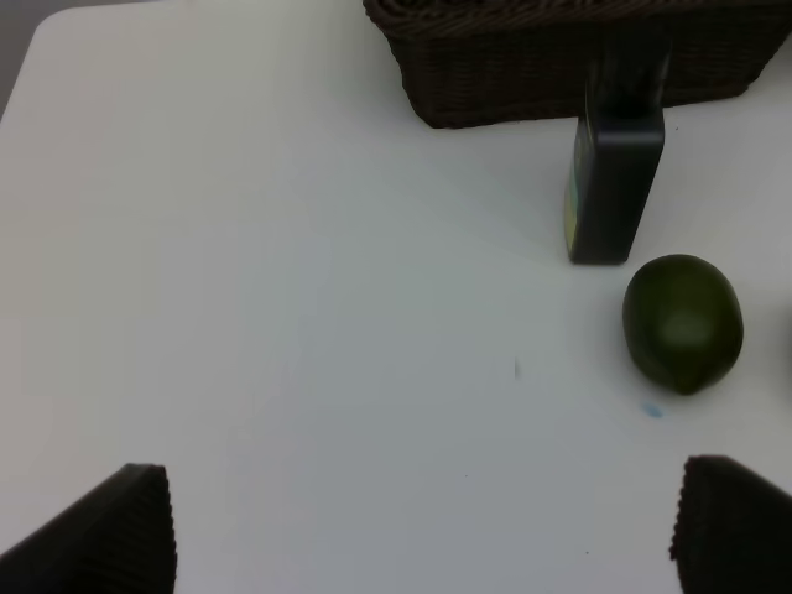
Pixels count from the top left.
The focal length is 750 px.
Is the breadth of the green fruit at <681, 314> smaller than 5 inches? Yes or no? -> yes
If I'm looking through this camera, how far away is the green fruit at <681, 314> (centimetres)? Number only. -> 37.1
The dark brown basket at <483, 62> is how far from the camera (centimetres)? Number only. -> 46.1
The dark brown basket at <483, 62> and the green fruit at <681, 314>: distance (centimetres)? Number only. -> 19.8
